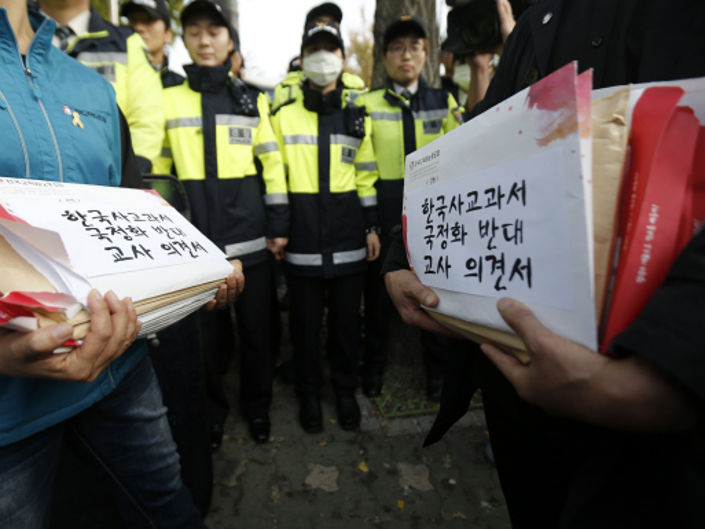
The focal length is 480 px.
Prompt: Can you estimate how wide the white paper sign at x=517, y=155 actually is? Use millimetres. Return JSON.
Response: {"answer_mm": 264}

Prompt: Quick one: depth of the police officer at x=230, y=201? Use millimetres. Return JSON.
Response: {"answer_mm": 1718}

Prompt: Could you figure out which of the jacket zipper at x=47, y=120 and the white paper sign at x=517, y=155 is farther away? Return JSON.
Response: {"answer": "jacket zipper"}

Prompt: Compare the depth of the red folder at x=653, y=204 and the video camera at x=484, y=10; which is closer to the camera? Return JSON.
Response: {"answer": "red folder"}

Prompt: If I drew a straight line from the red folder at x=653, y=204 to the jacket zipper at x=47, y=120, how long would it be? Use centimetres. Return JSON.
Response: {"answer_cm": 87}

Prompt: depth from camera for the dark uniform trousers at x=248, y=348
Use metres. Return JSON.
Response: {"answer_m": 1.79}

